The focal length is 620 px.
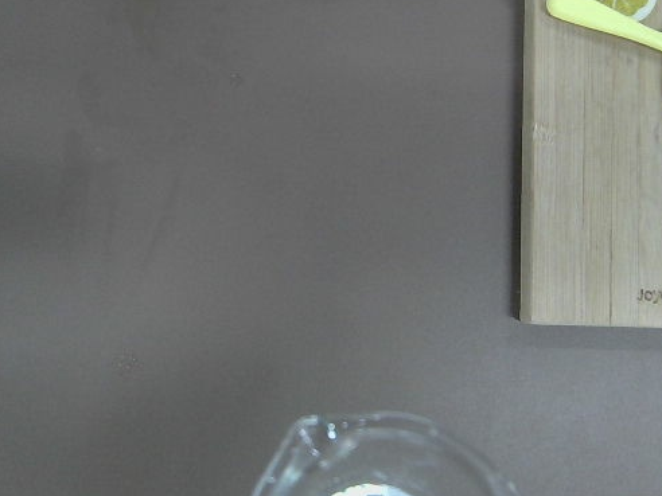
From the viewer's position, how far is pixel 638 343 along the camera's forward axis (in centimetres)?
49.2

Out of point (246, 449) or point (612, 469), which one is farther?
point (612, 469)

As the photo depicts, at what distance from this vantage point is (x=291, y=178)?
459 mm

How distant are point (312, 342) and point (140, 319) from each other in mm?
124

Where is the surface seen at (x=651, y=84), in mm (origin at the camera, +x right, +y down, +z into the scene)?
(247, -127, 480)

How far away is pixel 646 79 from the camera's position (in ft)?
1.574

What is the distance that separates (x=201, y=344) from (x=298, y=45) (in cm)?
23.3

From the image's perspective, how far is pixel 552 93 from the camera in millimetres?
470

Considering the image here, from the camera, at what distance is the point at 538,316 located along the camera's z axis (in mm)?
464

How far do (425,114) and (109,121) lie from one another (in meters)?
0.234

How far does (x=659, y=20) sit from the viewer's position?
0.482 metres

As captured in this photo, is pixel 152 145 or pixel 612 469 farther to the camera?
pixel 612 469

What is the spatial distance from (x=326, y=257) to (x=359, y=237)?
0.029 meters

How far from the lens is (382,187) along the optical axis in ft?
1.536

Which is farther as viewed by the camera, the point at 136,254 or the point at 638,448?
the point at 638,448

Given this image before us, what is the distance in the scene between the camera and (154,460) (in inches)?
17.34

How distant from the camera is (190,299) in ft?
1.466

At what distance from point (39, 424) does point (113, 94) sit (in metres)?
0.237

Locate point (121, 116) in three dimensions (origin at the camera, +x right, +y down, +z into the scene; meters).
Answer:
(-0.151, -0.095, 0.443)

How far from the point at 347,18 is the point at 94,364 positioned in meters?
0.315

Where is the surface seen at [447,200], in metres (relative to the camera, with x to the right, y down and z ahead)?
(0.088, -0.036, 0.474)
